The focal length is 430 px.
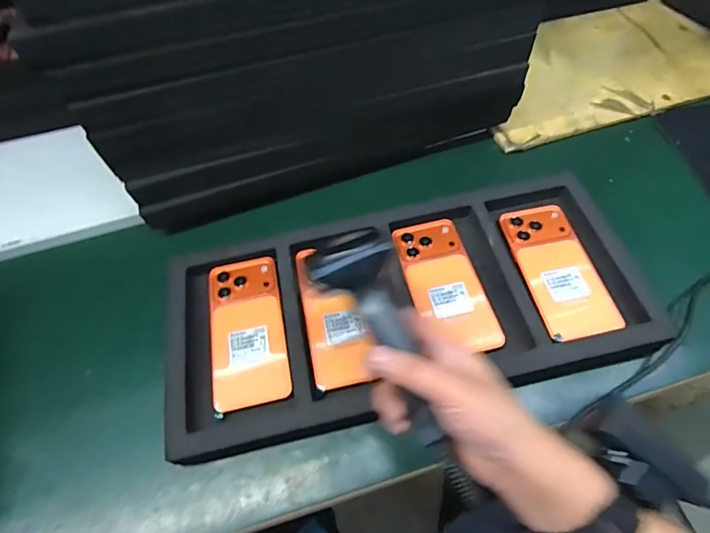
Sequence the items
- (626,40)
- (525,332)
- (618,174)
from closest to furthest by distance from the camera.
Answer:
(525,332)
(618,174)
(626,40)

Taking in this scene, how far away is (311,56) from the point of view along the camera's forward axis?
44.6 cm

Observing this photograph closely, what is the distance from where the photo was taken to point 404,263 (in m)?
0.482

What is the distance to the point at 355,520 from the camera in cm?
100.1

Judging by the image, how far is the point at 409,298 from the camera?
0.458 meters

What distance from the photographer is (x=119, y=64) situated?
0.426m

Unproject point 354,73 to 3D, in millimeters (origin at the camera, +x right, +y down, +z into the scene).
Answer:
(-1, -212, 471)

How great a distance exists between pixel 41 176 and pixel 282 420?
1.924 feet

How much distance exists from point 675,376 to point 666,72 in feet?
1.579

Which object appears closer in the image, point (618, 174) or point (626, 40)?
point (618, 174)

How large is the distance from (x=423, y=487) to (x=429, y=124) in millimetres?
836

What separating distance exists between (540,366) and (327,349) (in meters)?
0.206

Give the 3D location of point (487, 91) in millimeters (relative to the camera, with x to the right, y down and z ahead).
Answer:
(160, -212, 518)

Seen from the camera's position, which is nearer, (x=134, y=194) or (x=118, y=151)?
(x=118, y=151)

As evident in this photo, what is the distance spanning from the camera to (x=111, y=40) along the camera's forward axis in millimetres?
406

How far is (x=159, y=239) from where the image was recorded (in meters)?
0.543

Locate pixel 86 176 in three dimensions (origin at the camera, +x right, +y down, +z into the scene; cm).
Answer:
(-47.9, -16.0, 76.5)

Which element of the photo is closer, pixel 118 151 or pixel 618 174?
pixel 118 151

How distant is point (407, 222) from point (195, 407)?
30.0cm

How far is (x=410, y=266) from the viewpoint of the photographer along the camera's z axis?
0.479 metres

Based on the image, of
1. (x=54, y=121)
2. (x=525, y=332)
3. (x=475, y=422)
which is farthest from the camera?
(x=54, y=121)

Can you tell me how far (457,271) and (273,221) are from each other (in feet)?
0.769

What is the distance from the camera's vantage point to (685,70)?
643mm
